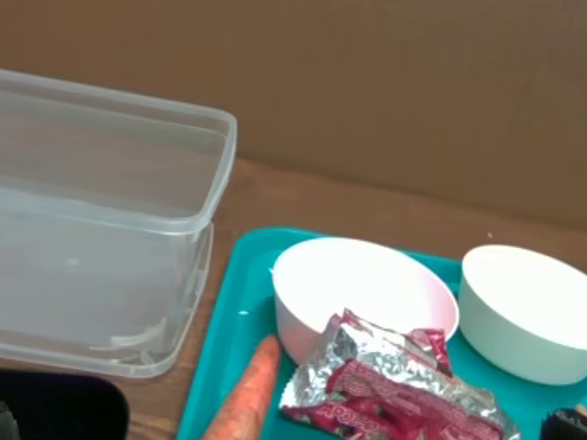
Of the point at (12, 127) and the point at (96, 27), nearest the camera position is the point at (12, 127).
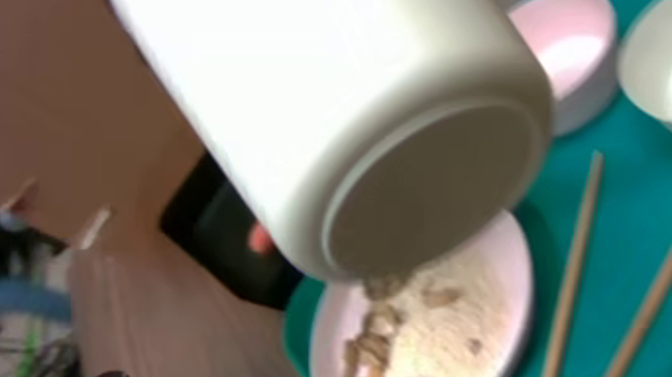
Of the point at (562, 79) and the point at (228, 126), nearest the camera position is the point at (228, 126).
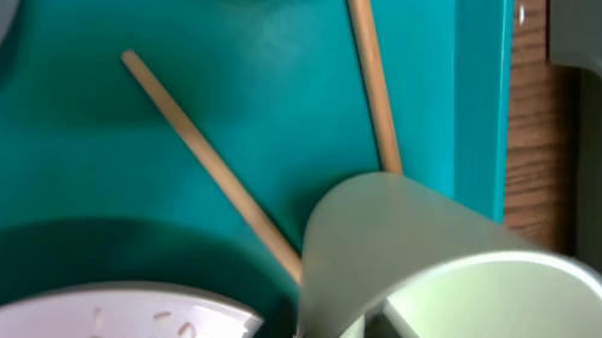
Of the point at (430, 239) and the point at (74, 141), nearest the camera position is the point at (430, 239).
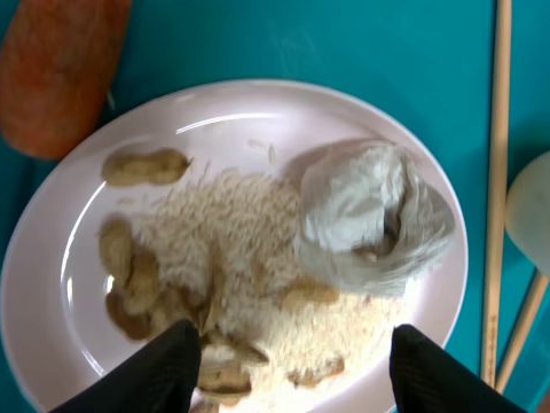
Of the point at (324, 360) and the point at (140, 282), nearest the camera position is the point at (140, 282).
